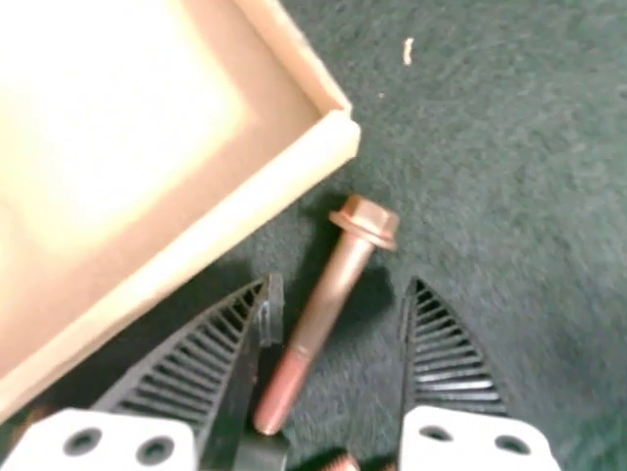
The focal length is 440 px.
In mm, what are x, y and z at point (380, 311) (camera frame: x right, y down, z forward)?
(20, 22, 118)

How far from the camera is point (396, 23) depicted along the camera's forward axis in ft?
0.35

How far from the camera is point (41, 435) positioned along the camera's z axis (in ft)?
0.23

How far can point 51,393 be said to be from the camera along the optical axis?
0.414ft

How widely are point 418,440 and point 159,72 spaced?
103 millimetres

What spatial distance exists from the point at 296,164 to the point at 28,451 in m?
0.07

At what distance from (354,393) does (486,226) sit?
0.06 m

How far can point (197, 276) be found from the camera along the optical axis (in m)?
0.12

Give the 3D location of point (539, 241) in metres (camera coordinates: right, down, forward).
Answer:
(0.058, 0.003, 0.111)

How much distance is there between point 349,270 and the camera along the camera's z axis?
4.39 inches

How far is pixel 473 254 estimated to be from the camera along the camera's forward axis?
0.11 m

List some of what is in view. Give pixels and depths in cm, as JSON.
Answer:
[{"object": "copper-coloured bolt", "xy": [318, 335], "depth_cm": 11.5}]

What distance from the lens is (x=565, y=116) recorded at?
108mm

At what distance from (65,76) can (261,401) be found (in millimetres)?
101

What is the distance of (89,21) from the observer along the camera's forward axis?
0.12 meters
